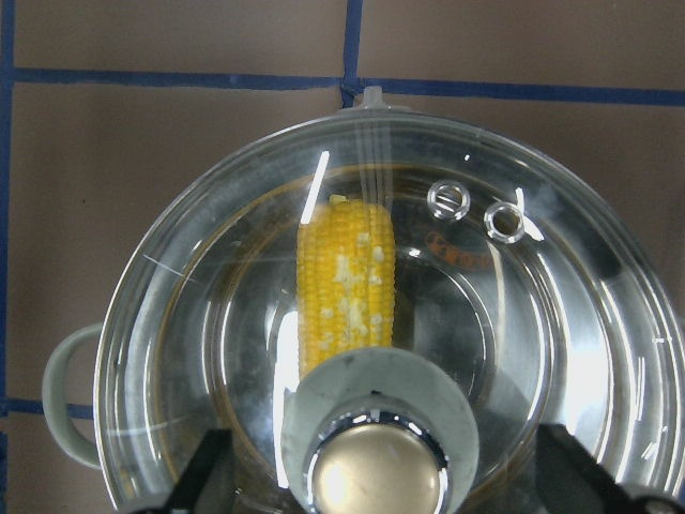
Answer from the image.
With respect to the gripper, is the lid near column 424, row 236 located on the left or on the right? Right for the lid near column 424, row 236.
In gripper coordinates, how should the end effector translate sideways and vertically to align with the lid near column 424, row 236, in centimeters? You'd move 3.4 centimeters right and 5.5 centimeters up.
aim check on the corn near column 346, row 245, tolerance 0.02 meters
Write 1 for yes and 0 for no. 0
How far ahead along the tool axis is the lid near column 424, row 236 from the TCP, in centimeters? 13.3 centimeters in the pointing direction.
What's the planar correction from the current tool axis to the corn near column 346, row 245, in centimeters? You'd move 1.1 centimeters left and 5.4 centimeters up.
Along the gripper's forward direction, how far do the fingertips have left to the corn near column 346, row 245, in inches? Around 3.5 inches forward.
